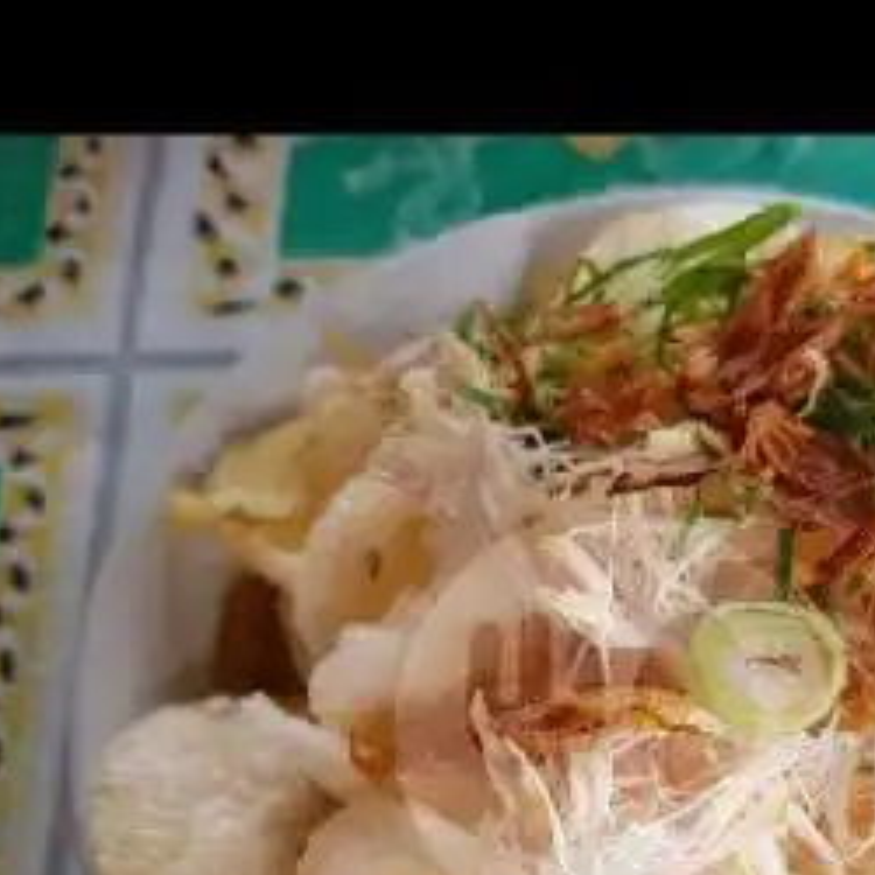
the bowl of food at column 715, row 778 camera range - 38 cm
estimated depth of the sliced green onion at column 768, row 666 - 38 cm
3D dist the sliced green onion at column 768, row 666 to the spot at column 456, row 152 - 22 cm
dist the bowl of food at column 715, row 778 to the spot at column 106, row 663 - 9 cm
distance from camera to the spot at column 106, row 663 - 41 cm
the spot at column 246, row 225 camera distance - 55 cm
